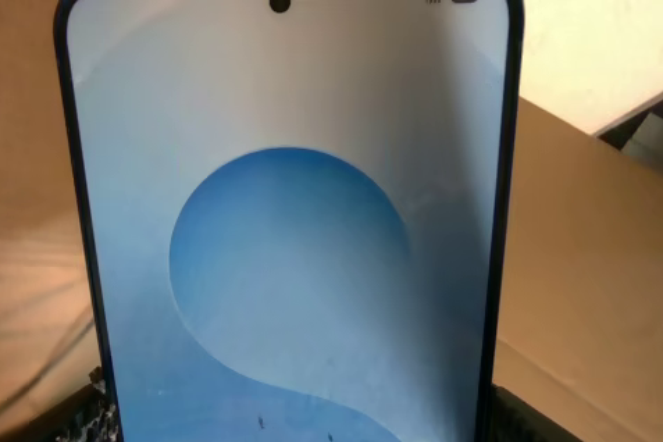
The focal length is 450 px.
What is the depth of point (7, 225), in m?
0.271
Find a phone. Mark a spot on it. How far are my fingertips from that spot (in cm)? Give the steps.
Where the fingertips would meet: at (295, 410), depth ~ 9.5 cm
Phone: at (291, 127), depth ~ 7.2 cm
Ahead = object depth - fingertip depth = 7.2 - 9.5 = -2.3 cm
Right of the fingertips ~ 0.0 cm
Down from the fingertips ~ -5.4 cm
Distance = sqrt(ahead**2 + right**2 + down**2) = sqrt((-2.3)**2 + 0.0**2 + (-5.4)**2) = 5.9 cm
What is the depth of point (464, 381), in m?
0.084
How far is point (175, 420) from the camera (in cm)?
8.6
